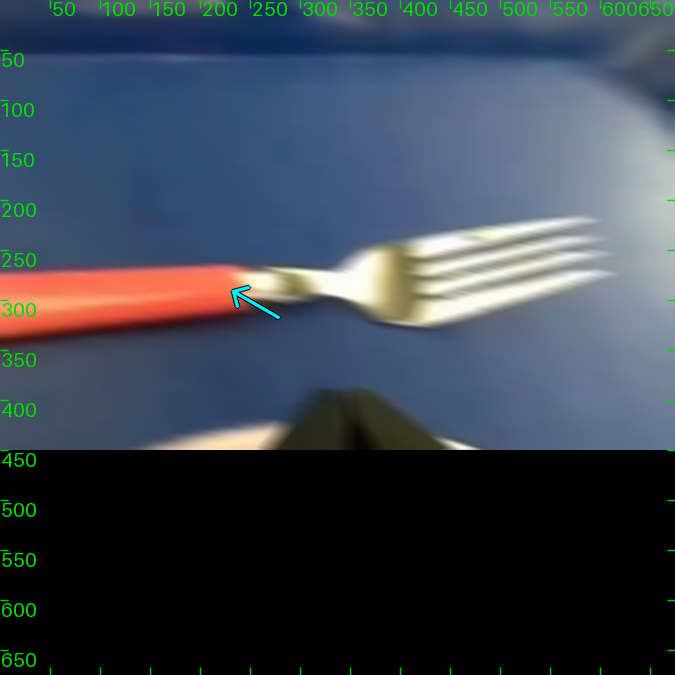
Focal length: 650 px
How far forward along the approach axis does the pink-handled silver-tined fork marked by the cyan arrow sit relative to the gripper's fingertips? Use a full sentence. Along the gripper's pointing direction, the pink-handled silver-tined fork marked by the cyan arrow lies ahead of the fingertips by 8 centimetres.
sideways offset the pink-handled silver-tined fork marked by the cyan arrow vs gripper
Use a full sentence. The lateral move that lines the hand up with the pink-handled silver-tined fork marked by the cyan arrow is 3 centimetres to the left.
